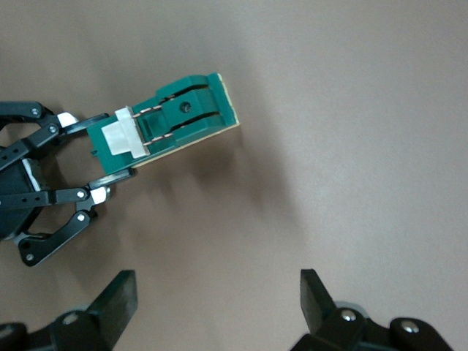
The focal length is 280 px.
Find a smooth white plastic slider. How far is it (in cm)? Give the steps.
Pixel: (122, 134)
Opposite edges: (106, 143), (138, 130)
Size in pixels = sqrt((138 - 106)^2 + (143 - 130)^2) = 35 px
Actual size: about 2.7 cm
Distance = focal length * actual size / size in pixels = 280 * 2.7 / 35 = 21.6 cm
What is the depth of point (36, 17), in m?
0.26
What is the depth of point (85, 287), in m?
0.29
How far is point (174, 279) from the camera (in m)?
0.28
